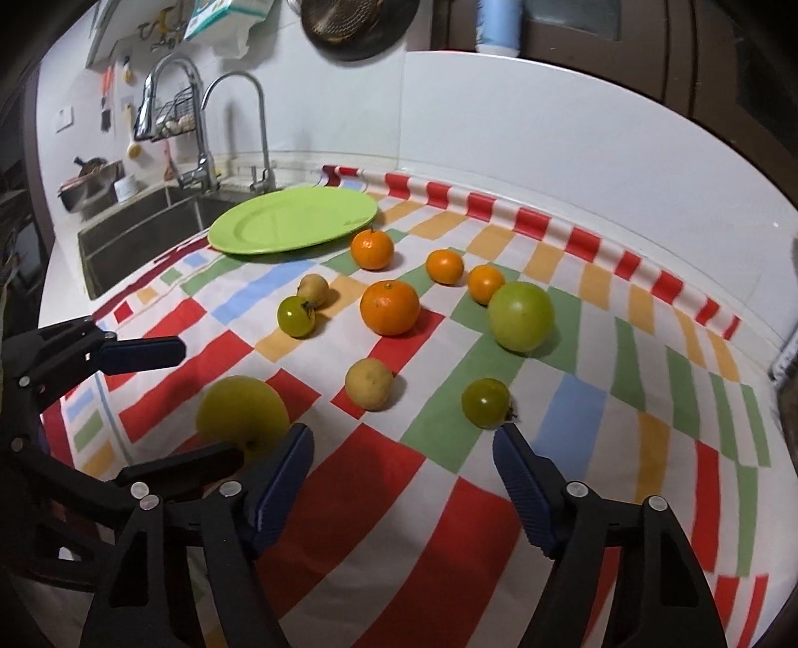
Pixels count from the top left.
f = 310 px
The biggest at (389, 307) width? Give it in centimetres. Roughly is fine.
4 cm.
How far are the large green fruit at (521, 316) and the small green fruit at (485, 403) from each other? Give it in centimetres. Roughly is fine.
7 cm.
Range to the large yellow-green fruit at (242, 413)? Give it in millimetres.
122 mm.
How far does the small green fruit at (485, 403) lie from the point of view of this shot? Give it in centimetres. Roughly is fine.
16 cm.
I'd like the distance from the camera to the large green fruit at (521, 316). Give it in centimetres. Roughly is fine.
19 cm.
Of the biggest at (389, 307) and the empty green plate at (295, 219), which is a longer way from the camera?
The empty green plate.
